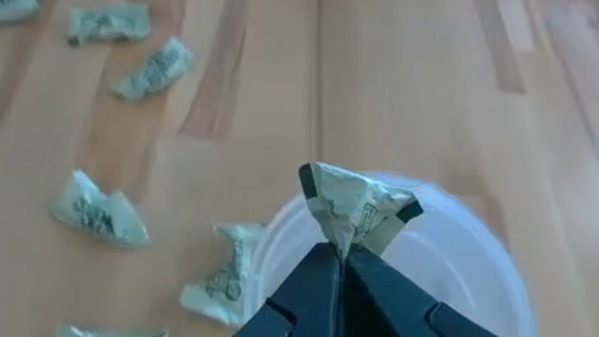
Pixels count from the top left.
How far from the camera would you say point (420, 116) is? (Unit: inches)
Approximately 13.0 in.
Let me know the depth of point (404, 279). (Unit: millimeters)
Approximately 84 mm.
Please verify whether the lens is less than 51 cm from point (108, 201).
Yes.
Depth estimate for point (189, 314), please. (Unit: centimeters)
Approximately 23.0 cm.
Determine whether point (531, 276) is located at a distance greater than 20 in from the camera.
No.
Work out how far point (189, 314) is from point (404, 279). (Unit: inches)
Approximately 6.7 in.
